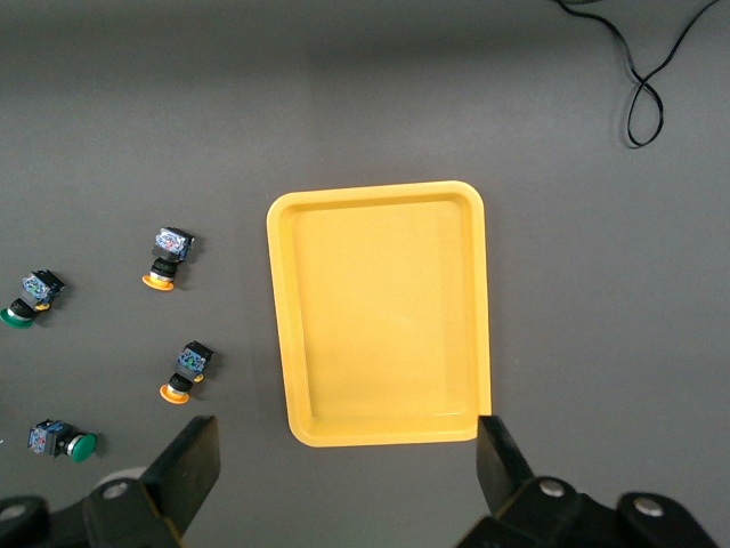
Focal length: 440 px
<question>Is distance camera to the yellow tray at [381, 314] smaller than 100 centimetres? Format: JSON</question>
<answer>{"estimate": true}</answer>
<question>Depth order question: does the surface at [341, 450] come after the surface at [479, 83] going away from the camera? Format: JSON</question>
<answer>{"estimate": true}</answer>
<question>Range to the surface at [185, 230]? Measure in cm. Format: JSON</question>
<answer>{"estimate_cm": 58.4}</answer>
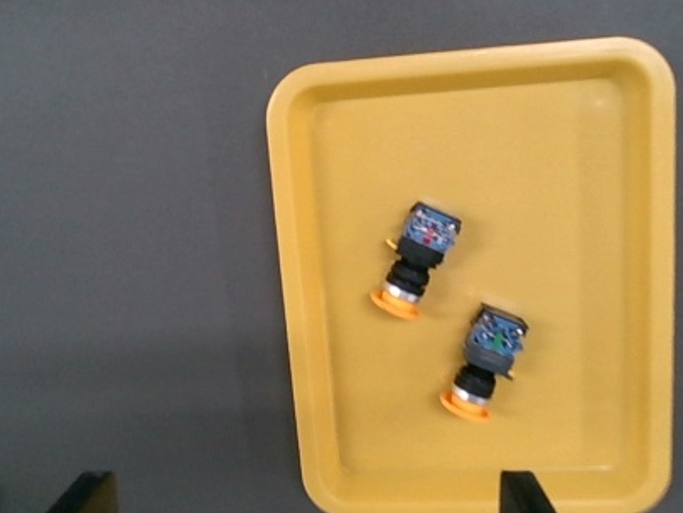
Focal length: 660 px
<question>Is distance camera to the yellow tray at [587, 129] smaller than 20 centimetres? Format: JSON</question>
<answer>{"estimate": false}</answer>
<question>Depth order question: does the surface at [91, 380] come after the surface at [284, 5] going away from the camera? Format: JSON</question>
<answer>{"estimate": true}</answer>
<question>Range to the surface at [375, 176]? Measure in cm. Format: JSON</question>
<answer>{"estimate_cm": 47.0}</answer>
